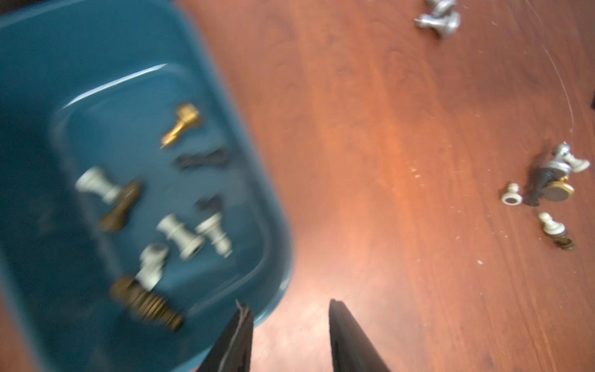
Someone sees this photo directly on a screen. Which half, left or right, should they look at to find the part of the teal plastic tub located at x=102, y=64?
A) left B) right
A)

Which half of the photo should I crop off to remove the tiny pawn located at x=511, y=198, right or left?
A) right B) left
A)

